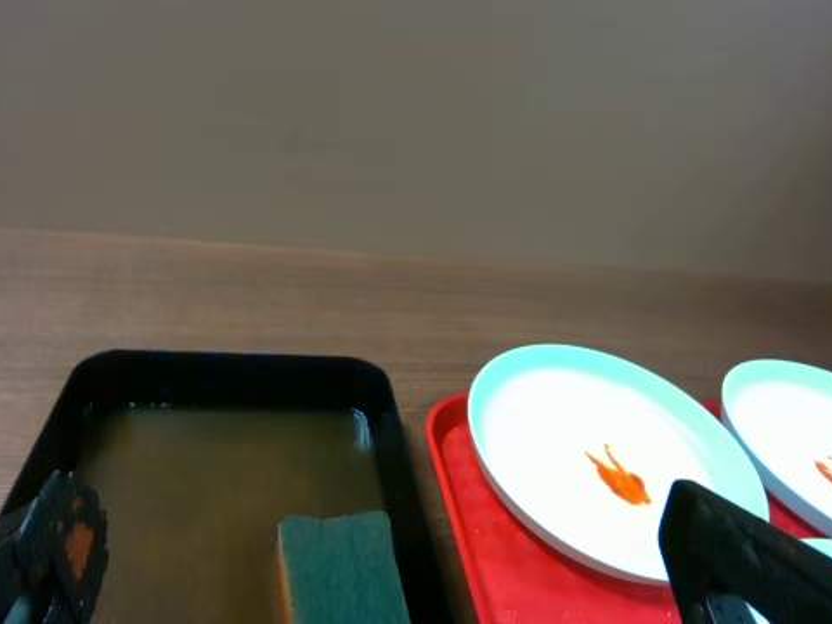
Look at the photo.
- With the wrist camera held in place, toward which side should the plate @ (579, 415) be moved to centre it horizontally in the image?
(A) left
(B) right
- (A)
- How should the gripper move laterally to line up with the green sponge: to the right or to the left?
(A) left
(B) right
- (A)
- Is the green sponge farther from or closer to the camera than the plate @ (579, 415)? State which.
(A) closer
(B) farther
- (A)
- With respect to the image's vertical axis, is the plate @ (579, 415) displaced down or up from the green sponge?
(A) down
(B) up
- (B)
